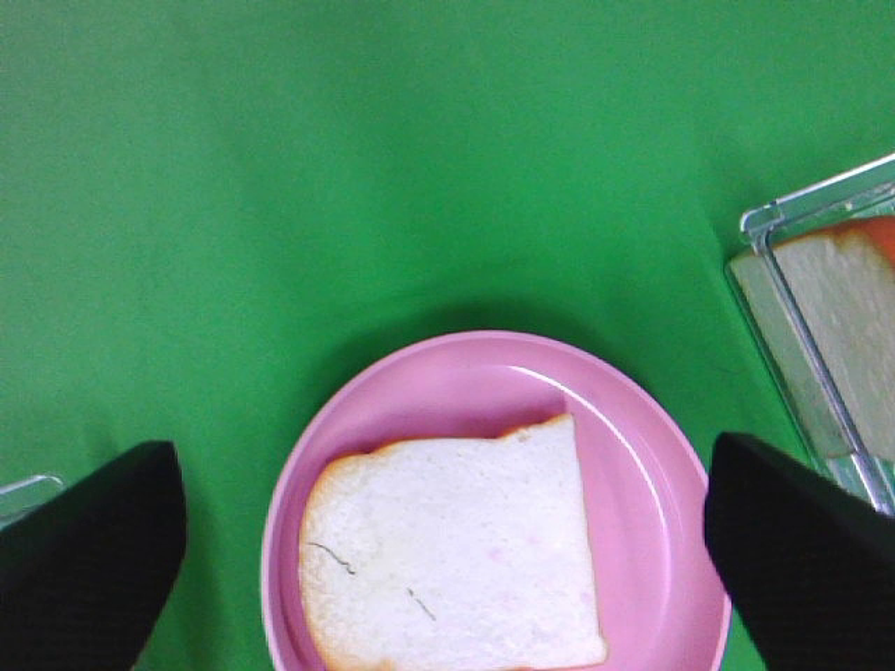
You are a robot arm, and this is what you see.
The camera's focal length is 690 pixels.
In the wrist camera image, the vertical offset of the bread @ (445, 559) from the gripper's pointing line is fourteen centimetres down.
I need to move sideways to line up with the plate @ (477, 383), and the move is two centimetres right.
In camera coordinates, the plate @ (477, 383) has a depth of thirty-four centimetres.
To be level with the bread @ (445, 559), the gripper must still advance fifteen centimetres.
